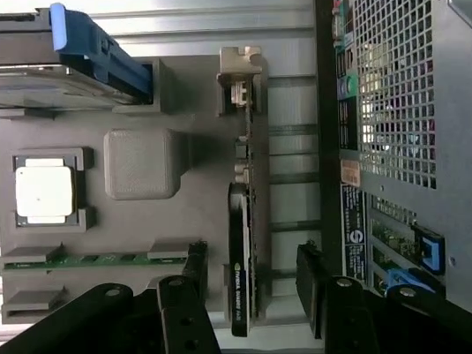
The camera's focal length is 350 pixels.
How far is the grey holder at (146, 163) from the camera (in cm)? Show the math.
Physical span ≈ 2.8 cm
Edges: (146, 129), (146, 199)
Span in pixels = 199 - 129 = 70 px
Depth = focal length × physical span / span in pixels = 350 × 2.8 / 70 = 14.0 cm
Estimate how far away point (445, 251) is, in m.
0.138
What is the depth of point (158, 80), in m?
0.238
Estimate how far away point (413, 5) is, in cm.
15.7
